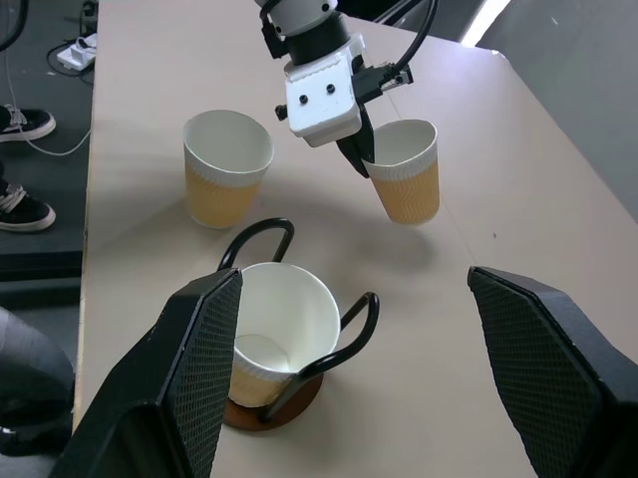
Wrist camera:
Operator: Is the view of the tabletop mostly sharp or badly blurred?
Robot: Mostly sharp
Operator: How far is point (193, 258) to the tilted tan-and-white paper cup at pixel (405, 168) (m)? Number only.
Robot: 0.199
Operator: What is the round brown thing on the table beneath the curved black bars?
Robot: A round brown base
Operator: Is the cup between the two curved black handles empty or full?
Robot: It looks empty.
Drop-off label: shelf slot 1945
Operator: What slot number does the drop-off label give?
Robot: The label gives slot number 1945.
